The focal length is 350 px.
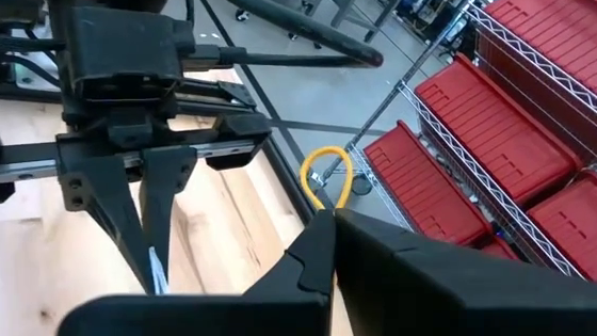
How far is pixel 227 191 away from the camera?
0.48 metres

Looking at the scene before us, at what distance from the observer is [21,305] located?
281mm

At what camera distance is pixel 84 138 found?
0.19m

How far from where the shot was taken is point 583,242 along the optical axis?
3.005 ft

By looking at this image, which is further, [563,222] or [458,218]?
[458,218]

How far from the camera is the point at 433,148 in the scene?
4.496 feet

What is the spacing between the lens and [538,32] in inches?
39.23

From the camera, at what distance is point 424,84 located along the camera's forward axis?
126.3 cm

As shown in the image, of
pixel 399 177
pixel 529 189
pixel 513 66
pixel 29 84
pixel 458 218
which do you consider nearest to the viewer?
pixel 29 84

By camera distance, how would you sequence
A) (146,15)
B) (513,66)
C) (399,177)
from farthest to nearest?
(399,177) > (513,66) > (146,15)

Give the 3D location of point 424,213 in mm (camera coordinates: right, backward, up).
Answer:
(468, -1282, -170)

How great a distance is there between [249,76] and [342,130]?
2.416 feet

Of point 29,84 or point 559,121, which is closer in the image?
point 29,84

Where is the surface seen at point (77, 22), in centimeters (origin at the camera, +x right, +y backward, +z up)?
(-10.6, -16.3, 7.0)

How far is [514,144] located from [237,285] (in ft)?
3.38

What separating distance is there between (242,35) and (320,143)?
114.3 cm

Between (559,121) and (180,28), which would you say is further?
(559,121)

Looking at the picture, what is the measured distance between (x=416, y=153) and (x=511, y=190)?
15.45 inches

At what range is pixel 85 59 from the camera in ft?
0.53

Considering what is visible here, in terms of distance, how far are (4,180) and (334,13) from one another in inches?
147.75

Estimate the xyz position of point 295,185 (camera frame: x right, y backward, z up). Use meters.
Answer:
(-0.004, -0.547, -0.027)

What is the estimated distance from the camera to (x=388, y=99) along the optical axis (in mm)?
1349

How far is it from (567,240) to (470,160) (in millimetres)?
333
